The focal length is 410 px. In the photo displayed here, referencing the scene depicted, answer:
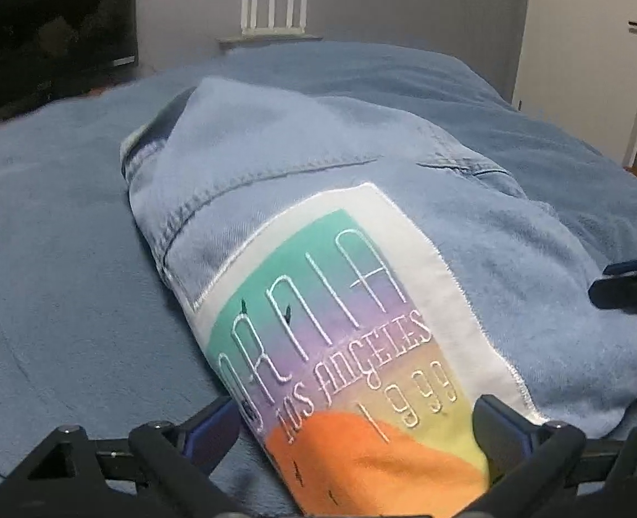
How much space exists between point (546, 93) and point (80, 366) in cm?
250.7

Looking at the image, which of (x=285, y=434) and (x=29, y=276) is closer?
(x=285, y=434)

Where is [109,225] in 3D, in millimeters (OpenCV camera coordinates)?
(-168, -30, 302)

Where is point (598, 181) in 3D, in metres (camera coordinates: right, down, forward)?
(0.313, -0.098, 0.386)

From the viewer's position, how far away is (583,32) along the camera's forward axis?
5.222ft

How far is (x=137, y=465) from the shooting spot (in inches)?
3.24

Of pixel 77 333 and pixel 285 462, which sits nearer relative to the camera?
pixel 285 462

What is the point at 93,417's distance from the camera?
170 mm

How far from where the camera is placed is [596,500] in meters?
0.052

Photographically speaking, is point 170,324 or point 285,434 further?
point 170,324

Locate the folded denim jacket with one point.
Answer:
(321, 246)

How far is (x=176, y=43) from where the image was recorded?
1406mm

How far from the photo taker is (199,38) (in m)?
1.439

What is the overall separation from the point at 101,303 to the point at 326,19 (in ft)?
5.769

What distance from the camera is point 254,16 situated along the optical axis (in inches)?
58.31

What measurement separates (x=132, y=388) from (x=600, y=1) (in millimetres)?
2363

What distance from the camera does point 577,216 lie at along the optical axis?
0.301 metres

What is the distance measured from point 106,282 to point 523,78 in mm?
2586
